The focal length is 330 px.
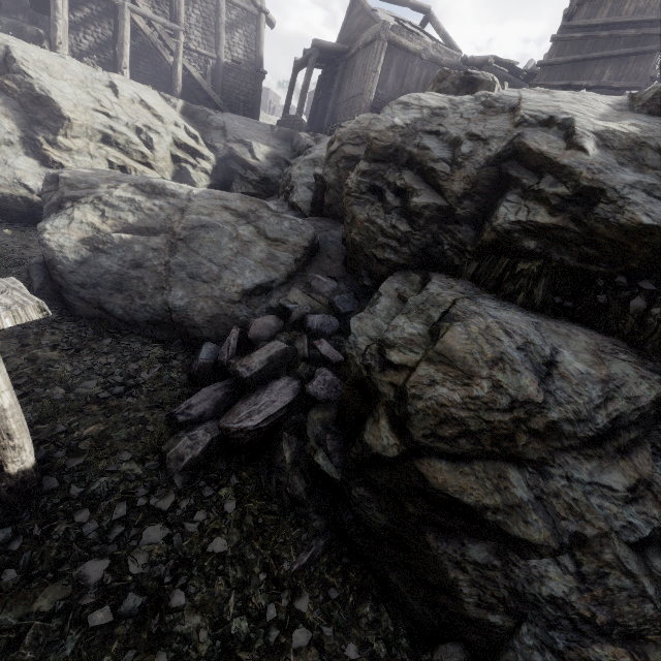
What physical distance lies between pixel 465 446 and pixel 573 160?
160 inches

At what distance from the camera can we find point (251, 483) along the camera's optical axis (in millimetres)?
4566

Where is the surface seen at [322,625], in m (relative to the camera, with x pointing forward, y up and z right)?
(3.38, -3.02, -0.08)

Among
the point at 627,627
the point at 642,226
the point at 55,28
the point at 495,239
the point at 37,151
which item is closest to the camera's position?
the point at 627,627

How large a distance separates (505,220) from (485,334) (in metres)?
2.06

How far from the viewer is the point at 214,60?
63.3 ft

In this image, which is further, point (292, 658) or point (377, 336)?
point (377, 336)

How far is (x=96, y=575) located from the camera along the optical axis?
130 inches

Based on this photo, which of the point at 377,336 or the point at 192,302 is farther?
the point at 192,302

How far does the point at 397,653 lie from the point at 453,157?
271 inches

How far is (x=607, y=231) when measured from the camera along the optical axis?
418cm

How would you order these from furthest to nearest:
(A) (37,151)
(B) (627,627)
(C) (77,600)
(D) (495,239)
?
(A) (37,151), (D) (495,239), (C) (77,600), (B) (627,627)

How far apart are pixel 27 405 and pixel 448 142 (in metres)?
8.12

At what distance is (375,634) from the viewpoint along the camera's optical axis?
344cm

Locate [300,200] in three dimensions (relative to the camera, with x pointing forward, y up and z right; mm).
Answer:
(11492, 4507, -1059)

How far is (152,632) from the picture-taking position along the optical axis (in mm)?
3035

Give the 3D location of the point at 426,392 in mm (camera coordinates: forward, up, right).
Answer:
(3535, -668, 1022)

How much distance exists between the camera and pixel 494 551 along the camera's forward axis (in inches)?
127

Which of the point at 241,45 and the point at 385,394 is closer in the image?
the point at 385,394

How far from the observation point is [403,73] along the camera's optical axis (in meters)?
17.7

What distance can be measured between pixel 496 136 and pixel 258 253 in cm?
510

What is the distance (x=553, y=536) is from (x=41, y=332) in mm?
8546

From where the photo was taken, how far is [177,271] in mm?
7238
